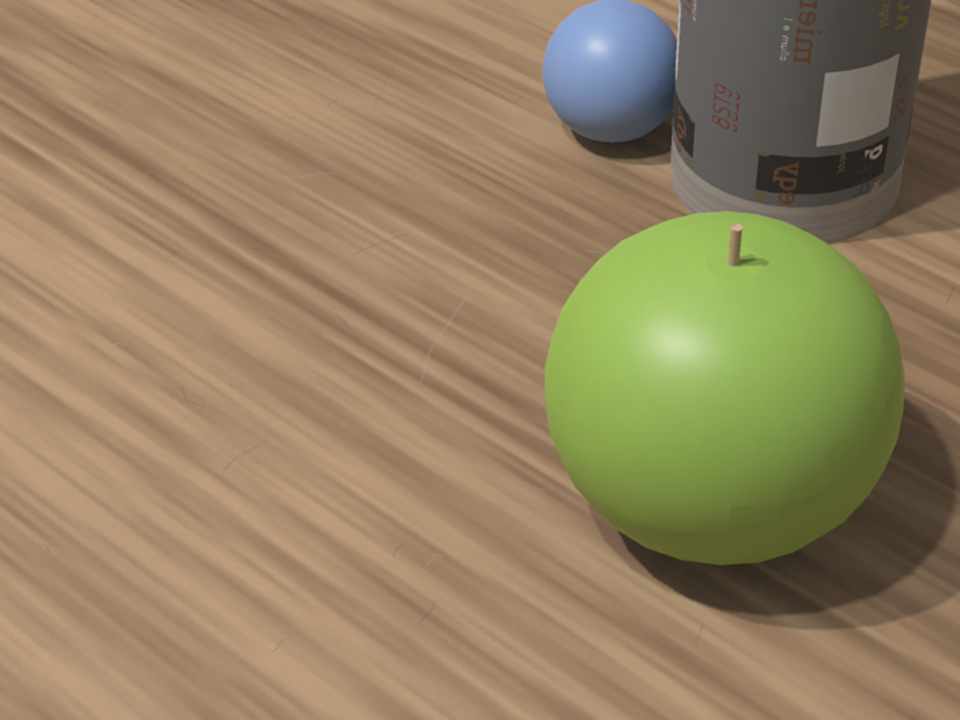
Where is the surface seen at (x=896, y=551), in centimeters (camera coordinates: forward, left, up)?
(43.9, -10.1, -4.6)

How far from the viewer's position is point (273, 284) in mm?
516

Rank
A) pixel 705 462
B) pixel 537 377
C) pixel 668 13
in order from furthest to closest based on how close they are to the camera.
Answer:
1. pixel 668 13
2. pixel 537 377
3. pixel 705 462

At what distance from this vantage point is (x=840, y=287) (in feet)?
1.32

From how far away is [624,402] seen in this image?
1.293 feet

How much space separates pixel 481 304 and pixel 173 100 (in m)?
0.14

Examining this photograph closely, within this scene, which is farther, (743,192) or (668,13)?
(668,13)

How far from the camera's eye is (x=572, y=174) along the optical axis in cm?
54.8

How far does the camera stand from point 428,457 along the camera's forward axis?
1.527ft

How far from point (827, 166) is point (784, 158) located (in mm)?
12

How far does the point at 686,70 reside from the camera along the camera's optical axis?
0.51 metres

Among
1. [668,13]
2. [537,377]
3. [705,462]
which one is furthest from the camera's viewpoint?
[668,13]

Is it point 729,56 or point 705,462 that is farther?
point 729,56

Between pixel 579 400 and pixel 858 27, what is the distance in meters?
0.14

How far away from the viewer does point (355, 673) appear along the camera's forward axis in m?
0.42

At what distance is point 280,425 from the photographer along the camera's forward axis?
0.47 metres

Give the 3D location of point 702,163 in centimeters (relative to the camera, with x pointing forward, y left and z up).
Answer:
(51.7, -6.3, 5.6)

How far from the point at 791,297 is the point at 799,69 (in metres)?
0.11

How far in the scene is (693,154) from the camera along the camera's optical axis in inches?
20.45

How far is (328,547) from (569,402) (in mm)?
77

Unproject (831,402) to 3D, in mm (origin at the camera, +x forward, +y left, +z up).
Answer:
(389, -75, -9)

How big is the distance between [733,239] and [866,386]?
43mm
